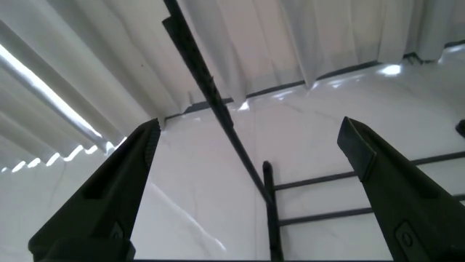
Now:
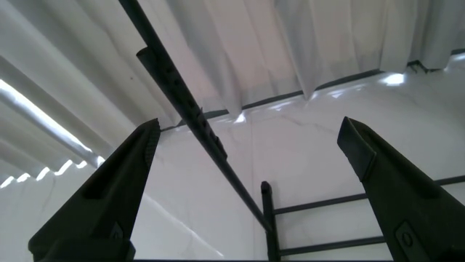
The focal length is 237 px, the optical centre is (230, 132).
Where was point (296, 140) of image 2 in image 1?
[296, 126]
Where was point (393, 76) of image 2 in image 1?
[390, 67]
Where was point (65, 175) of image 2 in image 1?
[75, 161]
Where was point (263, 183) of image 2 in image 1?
[264, 162]
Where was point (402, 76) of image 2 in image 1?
[399, 67]
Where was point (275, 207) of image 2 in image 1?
[275, 184]
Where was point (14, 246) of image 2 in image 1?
[28, 223]
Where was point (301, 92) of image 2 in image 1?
[303, 82]
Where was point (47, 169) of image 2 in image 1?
[57, 155]
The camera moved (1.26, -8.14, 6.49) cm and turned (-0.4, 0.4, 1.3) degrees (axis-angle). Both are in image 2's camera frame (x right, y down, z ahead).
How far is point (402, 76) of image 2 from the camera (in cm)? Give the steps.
Match in image 1: (399, 67)
Lens distortion: small
With the camera's turn undone = (399, 67) rotated by (0.4, -0.4, -1.3) degrees = (395, 62)
Disparity in y = 62 - 76 = -14 px
Pixels from centre = 62 - 132 = -70 px
Depth = (focal length * move down - pixels from centre * move ahead) / disparity = (237 * (-8.14) - (-70) * 6.49) / (-14) = (-1929.18 - (-454.3)) / (-14) = -1474.88 / (-14) = 105.3 cm
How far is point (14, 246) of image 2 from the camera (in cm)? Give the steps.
Match in image 1: (28, 223)
Lens distortion: small
With the camera's turn undone = (28, 223) rotated by (0.4, -0.4, -1.3) degrees = (28, 226)
Disparity in y = 226 - 246 = -20 px
Pixels from centre = 226 - 132 = 94 px
Depth = (focal length * move down - pixels from centre * move ahead) / disparity = (237 * (-8.14) - 94 * 6.49) / (-20) = (-1929.18 - 610.06) / (-20) = -2539.24 / (-20) = 127.0 cm
